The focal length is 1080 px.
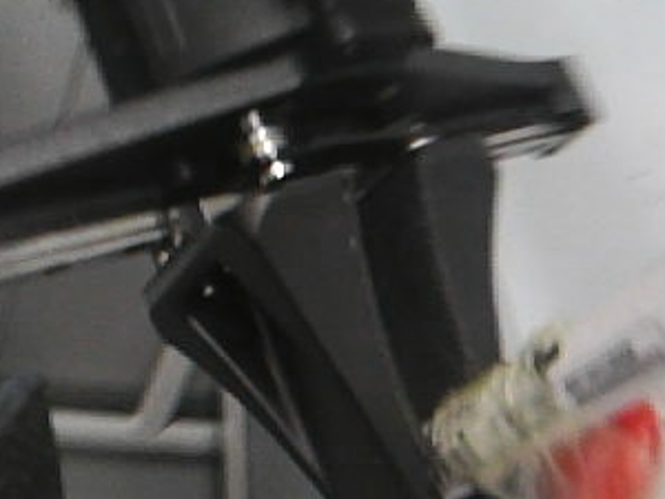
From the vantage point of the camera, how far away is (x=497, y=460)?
0.182 m

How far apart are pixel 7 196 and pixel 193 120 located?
32 mm

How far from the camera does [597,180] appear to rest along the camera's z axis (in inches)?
18.81

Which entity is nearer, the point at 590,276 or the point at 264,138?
the point at 264,138

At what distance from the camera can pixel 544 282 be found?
51.2 cm

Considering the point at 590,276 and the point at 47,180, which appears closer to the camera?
the point at 47,180

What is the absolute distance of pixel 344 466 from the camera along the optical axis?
0.636ft

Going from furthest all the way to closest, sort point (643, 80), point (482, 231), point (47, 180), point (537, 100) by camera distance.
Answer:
point (643, 80) > point (537, 100) > point (482, 231) > point (47, 180)

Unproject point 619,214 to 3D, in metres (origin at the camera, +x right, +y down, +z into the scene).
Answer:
(0.123, -0.015, 0.457)

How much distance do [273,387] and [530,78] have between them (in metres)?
0.088

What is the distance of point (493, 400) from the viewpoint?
7.06 inches

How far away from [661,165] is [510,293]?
13.0 cm

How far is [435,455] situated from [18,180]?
3.29 inches

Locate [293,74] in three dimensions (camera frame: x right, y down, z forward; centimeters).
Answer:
(-0.7, -3.1, 19.0)

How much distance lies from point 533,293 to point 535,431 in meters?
0.352

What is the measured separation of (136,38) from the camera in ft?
0.658

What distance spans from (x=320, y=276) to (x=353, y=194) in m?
0.031

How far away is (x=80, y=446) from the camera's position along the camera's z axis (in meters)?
1.343

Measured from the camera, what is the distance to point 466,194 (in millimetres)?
205

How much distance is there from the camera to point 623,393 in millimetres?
158

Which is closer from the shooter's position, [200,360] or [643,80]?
[200,360]

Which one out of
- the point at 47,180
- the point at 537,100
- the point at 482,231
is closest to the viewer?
the point at 47,180

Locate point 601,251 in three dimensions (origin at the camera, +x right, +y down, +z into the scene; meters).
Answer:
(0.117, 0.001, 0.467)
